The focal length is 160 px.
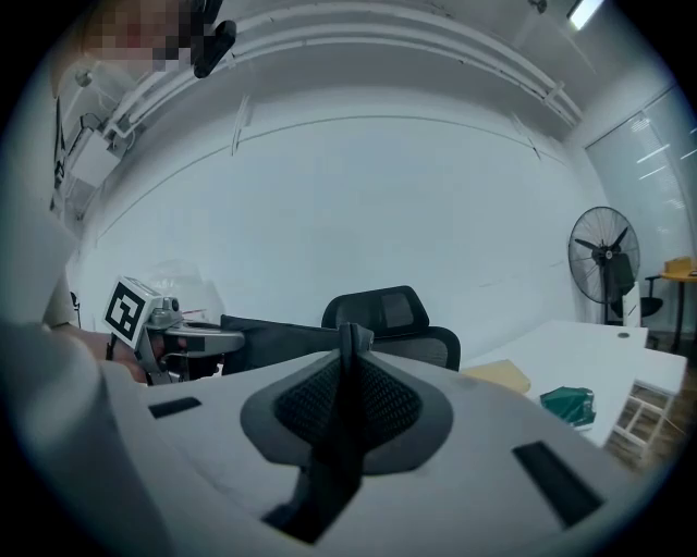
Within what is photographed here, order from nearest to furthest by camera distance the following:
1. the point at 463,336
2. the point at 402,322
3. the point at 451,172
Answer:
the point at 402,322 → the point at 463,336 → the point at 451,172

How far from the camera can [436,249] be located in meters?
0.711

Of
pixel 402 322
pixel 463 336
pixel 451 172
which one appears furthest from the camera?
pixel 451 172

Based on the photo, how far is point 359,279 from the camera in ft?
2.278

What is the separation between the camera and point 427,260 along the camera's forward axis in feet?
2.315

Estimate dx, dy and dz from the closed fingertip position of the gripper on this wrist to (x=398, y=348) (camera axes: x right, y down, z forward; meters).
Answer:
(0.170, 0.203, 0.417)

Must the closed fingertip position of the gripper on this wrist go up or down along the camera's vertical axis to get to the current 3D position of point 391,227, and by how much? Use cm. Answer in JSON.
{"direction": "up", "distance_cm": 26.2}

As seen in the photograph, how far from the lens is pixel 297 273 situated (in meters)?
0.696

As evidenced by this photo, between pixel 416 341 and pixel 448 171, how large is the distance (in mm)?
902

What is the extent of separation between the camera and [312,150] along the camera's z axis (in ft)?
2.479

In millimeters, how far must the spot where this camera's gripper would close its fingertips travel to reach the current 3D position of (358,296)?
533

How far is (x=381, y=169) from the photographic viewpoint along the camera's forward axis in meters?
0.748

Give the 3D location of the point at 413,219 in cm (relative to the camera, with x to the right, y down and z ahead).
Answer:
(29.5, -25.8, 72.4)

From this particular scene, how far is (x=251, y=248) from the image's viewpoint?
0.707 metres

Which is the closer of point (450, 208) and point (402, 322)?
point (402, 322)

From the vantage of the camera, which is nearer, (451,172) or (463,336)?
(463,336)

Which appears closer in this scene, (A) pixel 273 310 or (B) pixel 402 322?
(B) pixel 402 322

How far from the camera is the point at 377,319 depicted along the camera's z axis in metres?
0.574

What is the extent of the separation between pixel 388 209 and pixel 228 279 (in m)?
0.838

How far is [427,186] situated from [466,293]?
1.865 ft

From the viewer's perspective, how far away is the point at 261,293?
0.688 m

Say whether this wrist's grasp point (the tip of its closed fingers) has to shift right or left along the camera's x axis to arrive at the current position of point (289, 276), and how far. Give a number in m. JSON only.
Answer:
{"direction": "left", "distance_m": 0.261}

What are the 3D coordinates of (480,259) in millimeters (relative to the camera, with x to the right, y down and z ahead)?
(664, -74, 709)

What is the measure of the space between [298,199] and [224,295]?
0.590 metres

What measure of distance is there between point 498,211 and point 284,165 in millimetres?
1233

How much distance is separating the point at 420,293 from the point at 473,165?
0.881 meters

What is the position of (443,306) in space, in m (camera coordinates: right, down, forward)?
(0.426, 0.148, 0.685)
